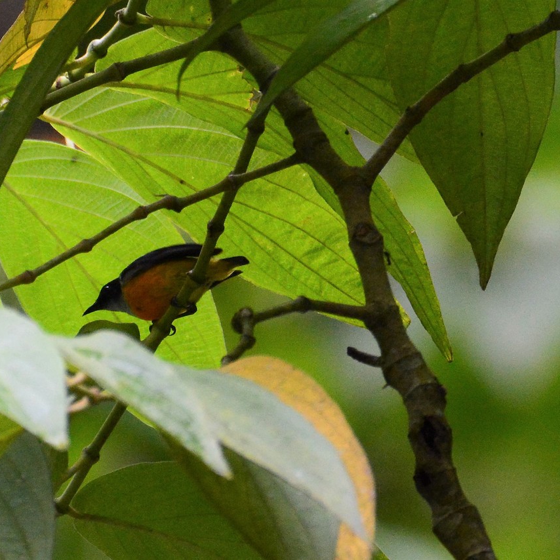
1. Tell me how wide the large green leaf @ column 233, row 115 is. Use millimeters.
106 mm.
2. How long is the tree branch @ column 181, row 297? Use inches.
8.2 in.
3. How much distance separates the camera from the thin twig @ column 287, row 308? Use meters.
0.519 m.
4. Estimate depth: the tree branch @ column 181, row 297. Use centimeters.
57.4 cm.
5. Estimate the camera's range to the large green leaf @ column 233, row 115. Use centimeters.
63.0 cm.
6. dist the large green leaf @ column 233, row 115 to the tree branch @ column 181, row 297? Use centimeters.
11.4 cm.
